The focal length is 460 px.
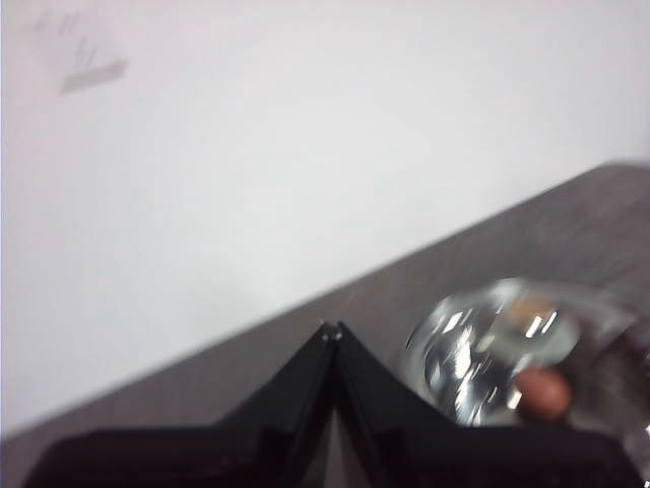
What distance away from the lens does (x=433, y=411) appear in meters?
0.084

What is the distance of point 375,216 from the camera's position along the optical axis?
34.82 inches

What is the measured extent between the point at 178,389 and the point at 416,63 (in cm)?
67.1

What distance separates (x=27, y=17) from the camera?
0.551 metres

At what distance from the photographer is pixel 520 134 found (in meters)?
0.976

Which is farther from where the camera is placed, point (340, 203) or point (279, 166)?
point (340, 203)

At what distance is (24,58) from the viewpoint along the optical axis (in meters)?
0.563

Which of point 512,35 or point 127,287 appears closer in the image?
point 127,287

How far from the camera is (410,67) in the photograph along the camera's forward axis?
31.62 inches

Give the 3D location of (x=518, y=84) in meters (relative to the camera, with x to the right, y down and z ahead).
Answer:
(0.371, -0.319, 0.924)

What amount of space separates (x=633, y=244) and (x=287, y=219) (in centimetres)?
57.5

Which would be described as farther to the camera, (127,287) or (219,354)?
(219,354)

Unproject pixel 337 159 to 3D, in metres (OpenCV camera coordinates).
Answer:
(0.009, -0.150, 0.806)

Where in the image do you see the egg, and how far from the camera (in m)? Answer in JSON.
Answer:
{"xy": [541, 392], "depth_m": 0.512}

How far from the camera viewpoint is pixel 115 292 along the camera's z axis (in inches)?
28.10

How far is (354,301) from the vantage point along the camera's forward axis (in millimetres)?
815

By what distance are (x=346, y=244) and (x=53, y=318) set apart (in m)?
0.493

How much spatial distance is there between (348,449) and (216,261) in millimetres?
700
